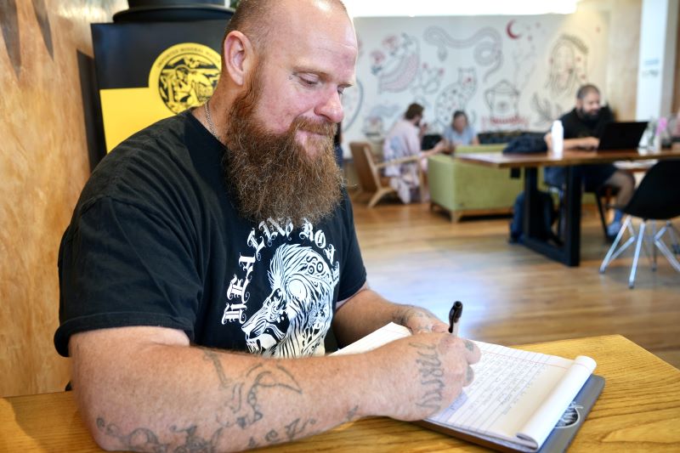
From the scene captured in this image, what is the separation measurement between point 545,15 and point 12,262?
9556 mm

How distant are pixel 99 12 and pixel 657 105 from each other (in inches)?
302

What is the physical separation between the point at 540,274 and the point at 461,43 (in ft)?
19.2

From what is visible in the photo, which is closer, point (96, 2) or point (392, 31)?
point (96, 2)

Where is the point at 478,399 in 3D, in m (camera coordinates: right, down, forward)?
(0.20, 0.25, 0.83)

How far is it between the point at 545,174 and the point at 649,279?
1683 millimetres

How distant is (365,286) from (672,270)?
3.57m

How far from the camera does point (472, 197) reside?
6316 millimetres

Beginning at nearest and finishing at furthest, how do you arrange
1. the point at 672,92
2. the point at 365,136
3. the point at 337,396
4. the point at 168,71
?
the point at 337,396 < the point at 168,71 < the point at 672,92 < the point at 365,136

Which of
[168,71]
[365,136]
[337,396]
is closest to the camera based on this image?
[337,396]

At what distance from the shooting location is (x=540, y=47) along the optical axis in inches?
365

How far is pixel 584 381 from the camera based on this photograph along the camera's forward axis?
2.78 feet

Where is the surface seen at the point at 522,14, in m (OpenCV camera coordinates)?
(2.89, -3.35, 9.14)

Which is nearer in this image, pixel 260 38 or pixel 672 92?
pixel 260 38

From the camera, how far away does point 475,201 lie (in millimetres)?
6344

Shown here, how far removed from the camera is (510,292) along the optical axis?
3816 millimetres

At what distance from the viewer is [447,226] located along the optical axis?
6.13 m

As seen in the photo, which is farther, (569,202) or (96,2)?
(569,202)

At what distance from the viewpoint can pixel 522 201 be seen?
17.4 ft

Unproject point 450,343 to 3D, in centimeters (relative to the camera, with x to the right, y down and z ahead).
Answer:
(16, 17, 85)

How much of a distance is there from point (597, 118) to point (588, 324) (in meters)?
2.91

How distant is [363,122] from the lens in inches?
355

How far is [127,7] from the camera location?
2.65 m
